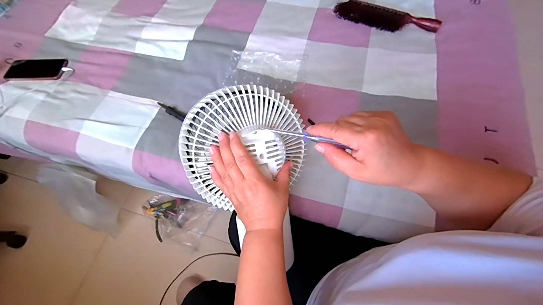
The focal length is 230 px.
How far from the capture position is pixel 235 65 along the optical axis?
629mm

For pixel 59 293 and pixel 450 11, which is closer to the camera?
pixel 450 11

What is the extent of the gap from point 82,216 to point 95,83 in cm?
47.5

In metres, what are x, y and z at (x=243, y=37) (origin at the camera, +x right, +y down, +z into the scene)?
(-0.083, -0.338, 0.679)

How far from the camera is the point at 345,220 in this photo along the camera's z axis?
0.465 metres

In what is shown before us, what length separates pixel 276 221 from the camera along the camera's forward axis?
0.321 meters

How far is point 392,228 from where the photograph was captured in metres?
0.445

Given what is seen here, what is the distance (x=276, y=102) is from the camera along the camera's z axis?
381mm

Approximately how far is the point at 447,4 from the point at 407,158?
27.81 inches

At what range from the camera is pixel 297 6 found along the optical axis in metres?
0.720

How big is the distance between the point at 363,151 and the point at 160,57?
25.82 inches

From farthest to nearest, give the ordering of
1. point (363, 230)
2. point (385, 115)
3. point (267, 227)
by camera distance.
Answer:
point (363, 230) → point (267, 227) → point (385, 115)

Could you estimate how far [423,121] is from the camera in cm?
51.6

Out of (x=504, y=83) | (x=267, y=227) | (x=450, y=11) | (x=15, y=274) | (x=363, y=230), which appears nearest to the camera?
(x=267, y=227)

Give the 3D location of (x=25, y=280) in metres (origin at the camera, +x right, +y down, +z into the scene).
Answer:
(-0.918, 0.480, 0.868)

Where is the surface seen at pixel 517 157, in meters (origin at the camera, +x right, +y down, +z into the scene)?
(0.494, 0.010, 0.466)

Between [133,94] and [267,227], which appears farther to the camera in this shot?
[133,94]

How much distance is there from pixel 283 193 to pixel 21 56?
3.072ft

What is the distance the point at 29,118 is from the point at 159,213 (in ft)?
1.506

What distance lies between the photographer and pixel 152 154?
0.539 m

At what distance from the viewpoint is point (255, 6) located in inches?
29.06

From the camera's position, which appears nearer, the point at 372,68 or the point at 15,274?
the point at 372,68

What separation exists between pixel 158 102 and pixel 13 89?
1.403 feet
